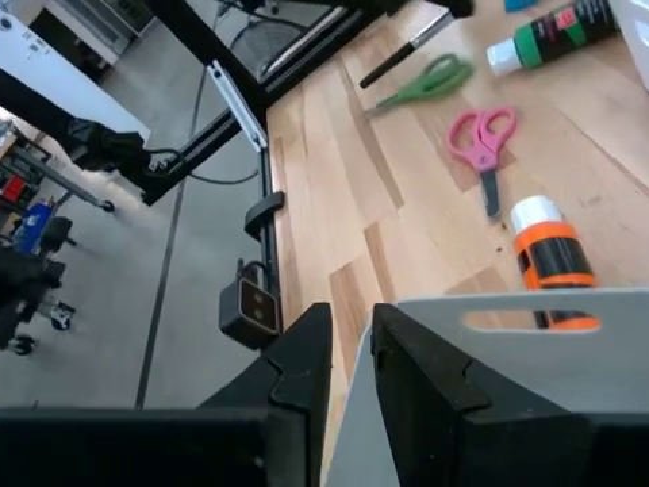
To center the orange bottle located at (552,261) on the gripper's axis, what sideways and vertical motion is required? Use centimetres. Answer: The in-plane displacement from the gripper axis to the orange bottle located at (552,261) amounts to 11.7 centimetres to the right and 3.3 centimetres down.
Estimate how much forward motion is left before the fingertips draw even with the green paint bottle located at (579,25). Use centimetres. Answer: 27.0 centimetres from the fingertips.
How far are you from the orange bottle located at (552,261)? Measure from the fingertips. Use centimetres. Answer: Close to 16.9 centimetres.
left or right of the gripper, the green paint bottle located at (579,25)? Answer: Right, that's it.
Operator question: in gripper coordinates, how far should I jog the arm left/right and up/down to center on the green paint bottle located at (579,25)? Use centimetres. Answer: Move 19.0 centimetres to the right and 9.7 centimetres up.
